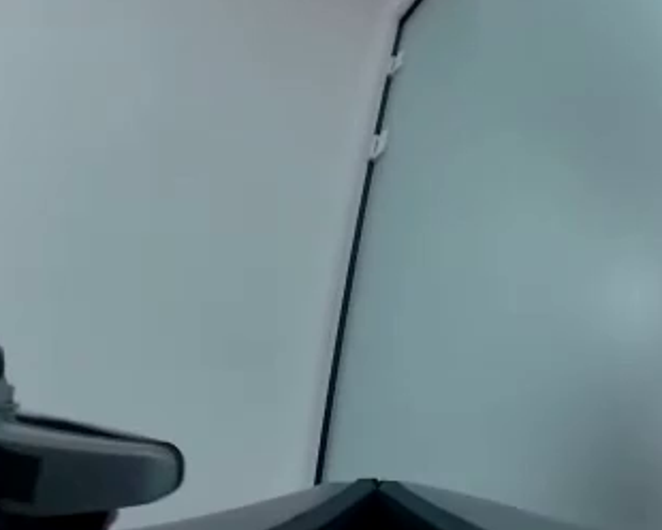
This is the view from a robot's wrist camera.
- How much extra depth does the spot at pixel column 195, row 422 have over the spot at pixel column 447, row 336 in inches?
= 14.3
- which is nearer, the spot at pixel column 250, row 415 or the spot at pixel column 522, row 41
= spot at pixel column 522, row 41
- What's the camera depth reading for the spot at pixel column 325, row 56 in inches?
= 43.5
